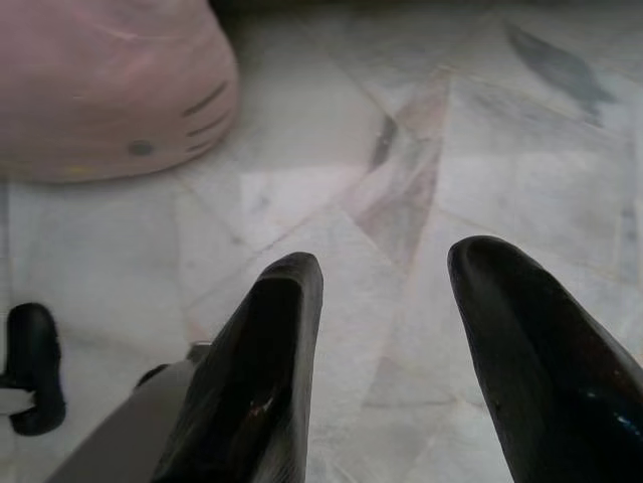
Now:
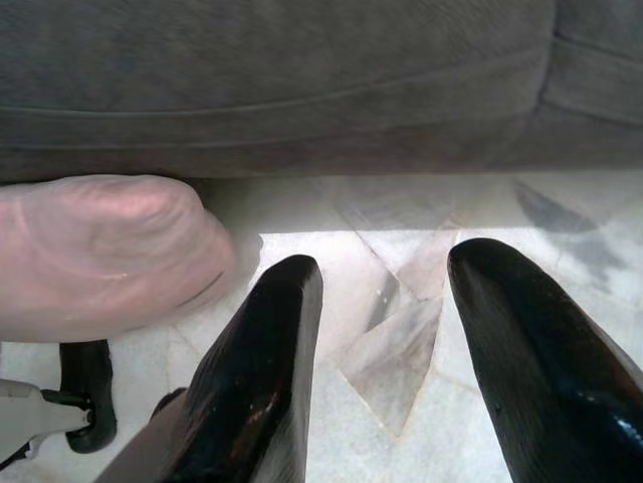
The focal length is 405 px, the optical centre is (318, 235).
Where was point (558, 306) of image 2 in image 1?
on the gripper
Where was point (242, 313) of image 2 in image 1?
on the gripper
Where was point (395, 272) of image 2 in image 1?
[393, 115]
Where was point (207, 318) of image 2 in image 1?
[209, 169]
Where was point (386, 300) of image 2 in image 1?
[386, 141]
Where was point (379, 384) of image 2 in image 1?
[384, 223]
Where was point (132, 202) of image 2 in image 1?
out of view
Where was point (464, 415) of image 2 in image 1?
hidden
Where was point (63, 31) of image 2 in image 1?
out of view
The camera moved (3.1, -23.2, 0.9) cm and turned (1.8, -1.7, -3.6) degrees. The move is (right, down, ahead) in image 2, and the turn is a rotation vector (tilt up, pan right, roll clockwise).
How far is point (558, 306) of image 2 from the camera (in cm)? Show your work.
Match in image 1: it moves with the camera, so can't triangulate
Estimated depth: about 6.5 cm
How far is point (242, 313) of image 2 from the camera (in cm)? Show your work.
Match in image 1: it moves with the camera, so can't triangulate
Estimated depth: about 6.9 cm
